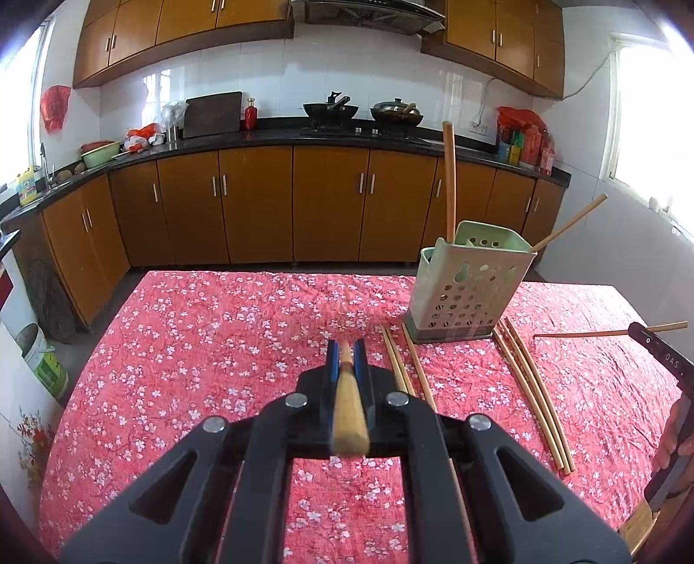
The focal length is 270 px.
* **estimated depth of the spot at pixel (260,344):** 11.7 inches.
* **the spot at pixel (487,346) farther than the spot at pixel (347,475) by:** 5.4 inches.
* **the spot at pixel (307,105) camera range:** 47.9 inches.
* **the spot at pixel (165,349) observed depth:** 10.4 inches.
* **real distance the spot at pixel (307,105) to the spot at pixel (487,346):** 56.9 inches.
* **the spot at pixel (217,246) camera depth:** 54.1 inches.
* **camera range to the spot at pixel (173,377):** 9.3 inches.
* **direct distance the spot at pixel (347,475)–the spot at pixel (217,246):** 56.8 inches.
